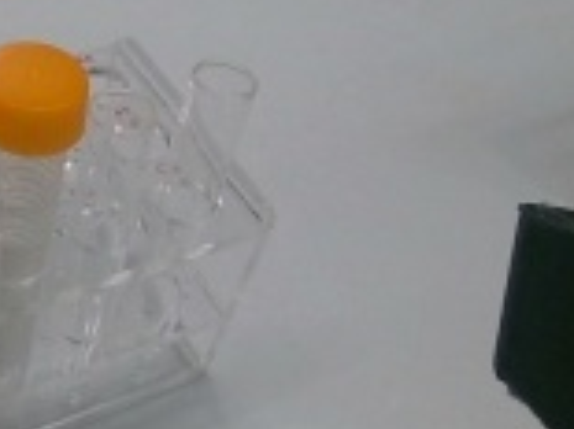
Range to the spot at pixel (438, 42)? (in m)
0.437 m
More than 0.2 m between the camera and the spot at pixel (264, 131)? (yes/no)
yes
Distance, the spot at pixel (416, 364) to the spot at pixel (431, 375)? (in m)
0.006 m
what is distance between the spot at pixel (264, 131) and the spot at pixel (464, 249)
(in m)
0.092 m
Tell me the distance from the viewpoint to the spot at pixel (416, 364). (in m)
0.284 m
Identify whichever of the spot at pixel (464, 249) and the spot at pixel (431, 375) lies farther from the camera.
the spot at pixel (464, 249)
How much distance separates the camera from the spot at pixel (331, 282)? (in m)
0.298 m
